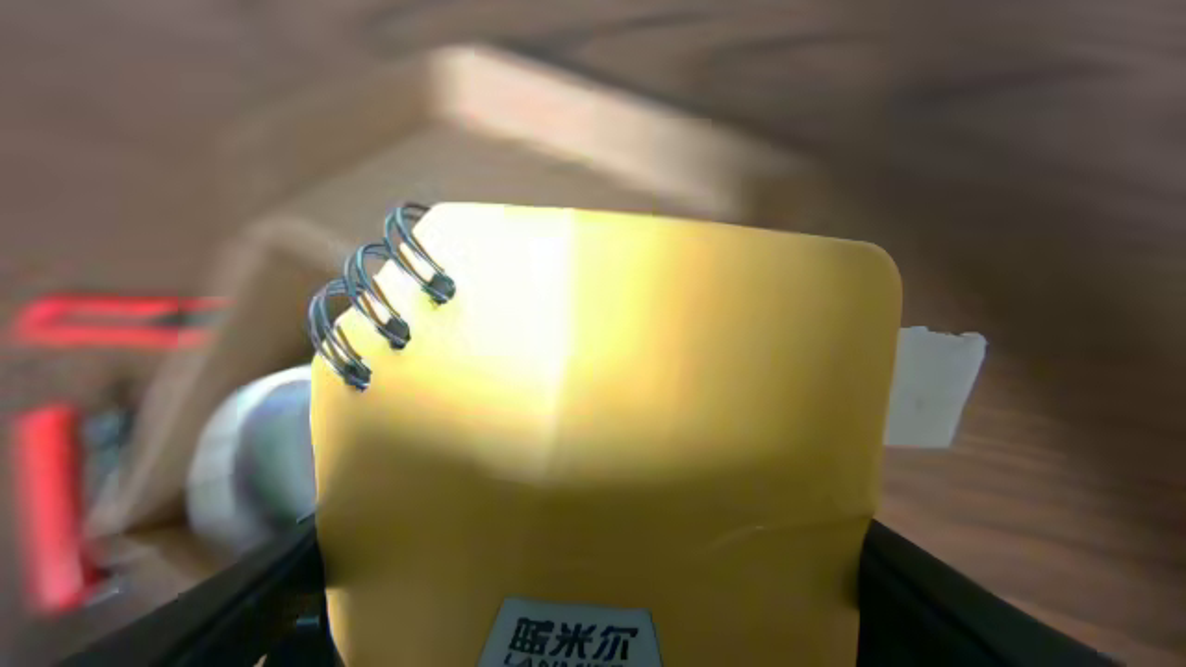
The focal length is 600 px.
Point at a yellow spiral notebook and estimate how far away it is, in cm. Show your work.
Location: (603, 445)
Opposite edges: (312, 435), (881, 435)
Size in the image = 881 - 312 = 569 px
Physical size ≈ 8.0 cm
Distance from the camera = focal length · physical size / size in the image = 600 · 8.0 / 569 = 8.4 cm
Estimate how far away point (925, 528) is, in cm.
27.9
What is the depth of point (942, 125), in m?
0.31
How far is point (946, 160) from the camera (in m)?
0.31
